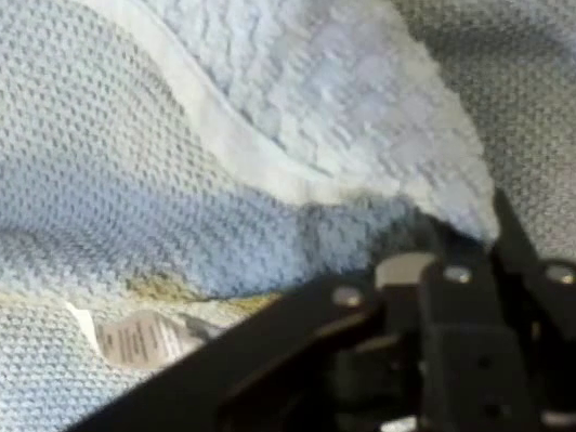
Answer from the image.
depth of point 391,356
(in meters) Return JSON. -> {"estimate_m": 0.124}
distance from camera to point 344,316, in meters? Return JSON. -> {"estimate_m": 0.118}
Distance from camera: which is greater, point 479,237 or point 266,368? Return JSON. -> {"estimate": "point 479,237"}
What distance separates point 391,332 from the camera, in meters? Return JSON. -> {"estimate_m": 0.123}
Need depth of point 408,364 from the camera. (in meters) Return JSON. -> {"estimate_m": 0.125}
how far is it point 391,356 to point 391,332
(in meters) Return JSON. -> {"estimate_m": 0.004}
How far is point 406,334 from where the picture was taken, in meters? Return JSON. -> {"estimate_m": 0.123}
